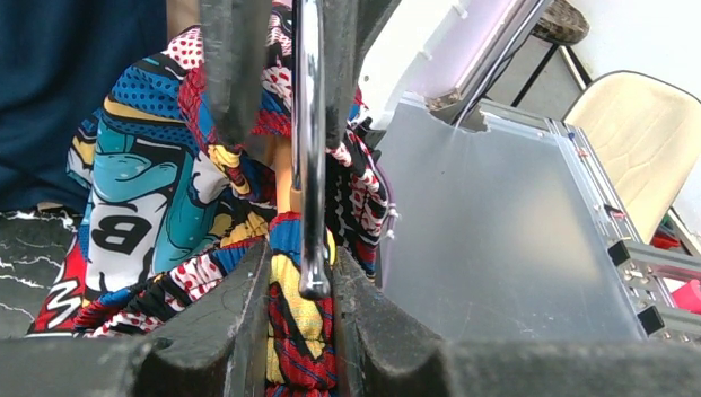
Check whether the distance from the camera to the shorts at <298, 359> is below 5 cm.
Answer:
No
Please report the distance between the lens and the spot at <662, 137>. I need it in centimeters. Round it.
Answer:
125 cm
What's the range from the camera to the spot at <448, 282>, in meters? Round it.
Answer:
0.60 m
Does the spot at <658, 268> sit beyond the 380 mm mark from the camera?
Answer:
Yes
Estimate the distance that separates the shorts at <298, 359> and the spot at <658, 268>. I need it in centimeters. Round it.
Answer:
81 cm
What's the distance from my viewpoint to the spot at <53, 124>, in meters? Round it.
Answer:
0.43 m
